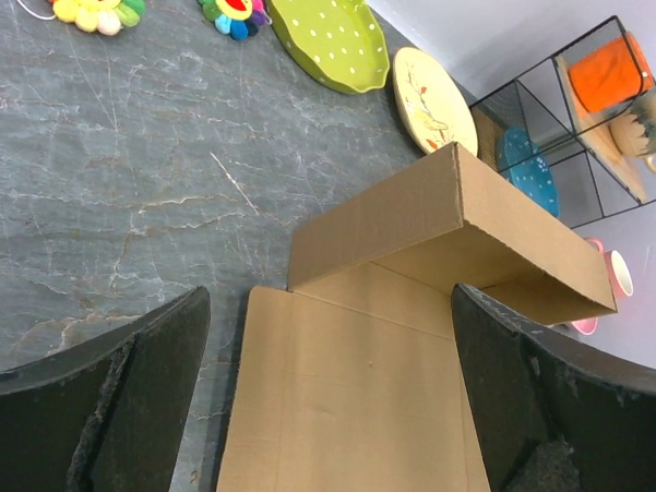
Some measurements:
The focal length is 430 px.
- Give the depth of point [616, 441] relative to the camera.
- 6.2 centimeters
- How much distance separates the camera from point [532, 469]?
- 8.9 centimeters
- how far is it point [82, 274] to point [532, 469]
- 27.7 centimeters
- the depth at point [271, 338]?
- 34.3 centimeters
- In terms of depth, which comes first from the camera: point [523, 454] or point [82, 274]?
- point [523, 454]
